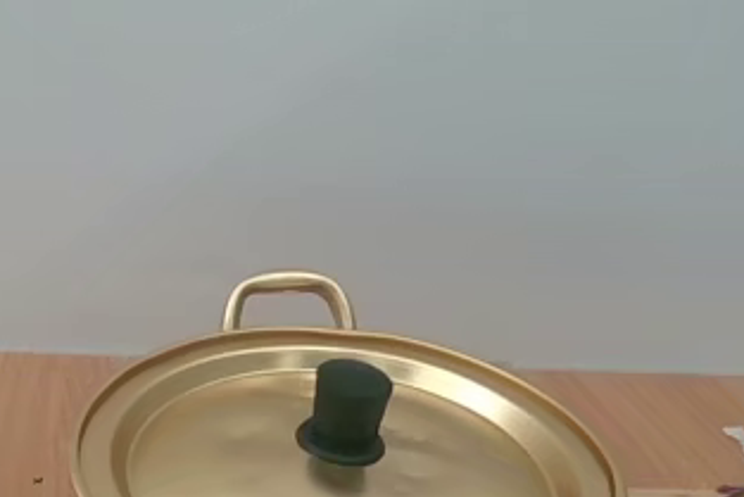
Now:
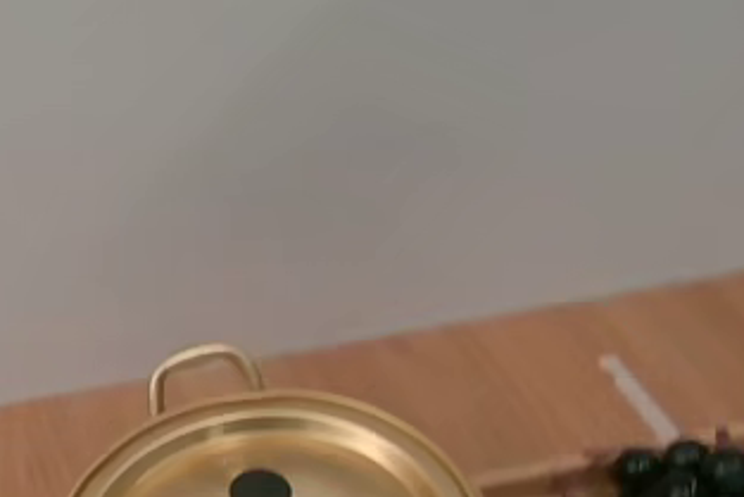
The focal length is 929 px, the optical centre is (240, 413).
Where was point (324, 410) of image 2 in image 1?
[431, 360]
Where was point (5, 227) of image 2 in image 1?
[100, 138]
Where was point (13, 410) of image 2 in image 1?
[56, 360]
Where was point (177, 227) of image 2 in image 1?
[282, 181]
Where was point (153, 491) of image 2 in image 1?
[213, 395]
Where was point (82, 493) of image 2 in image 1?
[128, 381]
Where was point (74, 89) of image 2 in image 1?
out of view
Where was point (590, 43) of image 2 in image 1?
out of view
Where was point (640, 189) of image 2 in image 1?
out of view
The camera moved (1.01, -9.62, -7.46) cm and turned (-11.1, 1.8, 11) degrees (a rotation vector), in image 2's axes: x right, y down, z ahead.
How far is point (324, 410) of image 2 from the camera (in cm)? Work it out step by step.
Match in image 1: (431, 360)
Lens distortion: small
Corrected for the turn = (431, 360) rotated by (11.1, -1.8, -11) degrees = (375, 143)
Parallax in y = 143 − 410 = -267 px
Pixels from centre = 143 − 413 = -270 px
Depth = (focal length × move down − pixels from centre × move ahead) / parallax = (929 × (-9.62) − (-270) × (-7.46)) / (-267) = (-8936.98 − 2014.2) / (-267) = -10951.18 / (-267) = 41.0 cm
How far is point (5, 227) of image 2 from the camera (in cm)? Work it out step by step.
Match in image 1: (100, 138)
Lens distortion: small
Corrected for the turn = (100, 138) rotated by (11.1, -1.8, -11) degrees = (-15, -35)
Parallax in y = -35 − 227 = -262 px
Pixels from centre = -35 − 413 = -448 px
Depth = (focal length × move down − pixels from centre × move ahead) / parallax = (929 × (-9.62) − (-448) × (-7.46)) / (-262) = (-8936.98 − 3342.08) / (-262) = -12279.06 / (-262) = 46.9 cm
